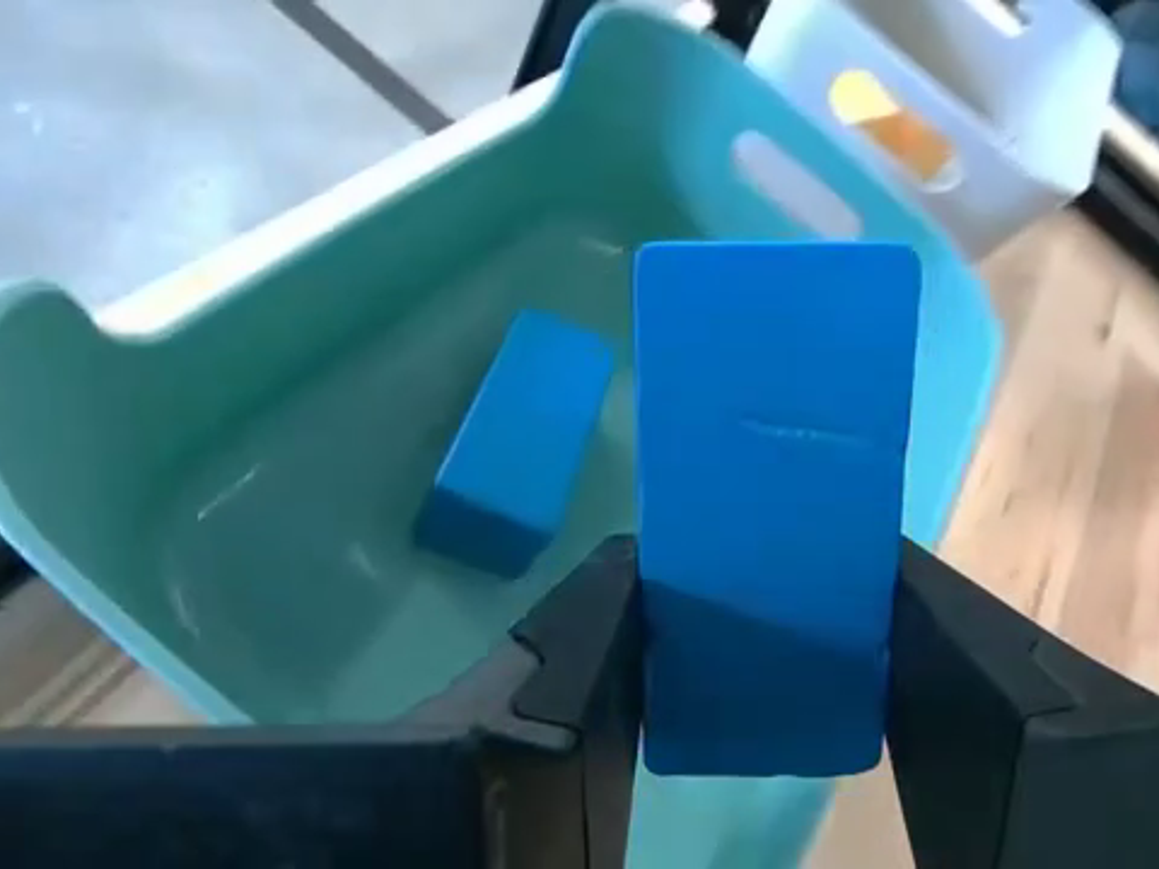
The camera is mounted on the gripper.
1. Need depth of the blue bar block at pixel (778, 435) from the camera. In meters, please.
0.086 meters.
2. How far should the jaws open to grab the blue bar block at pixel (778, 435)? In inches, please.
1.2 inches.
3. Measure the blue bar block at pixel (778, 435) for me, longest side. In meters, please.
0.063 meters.
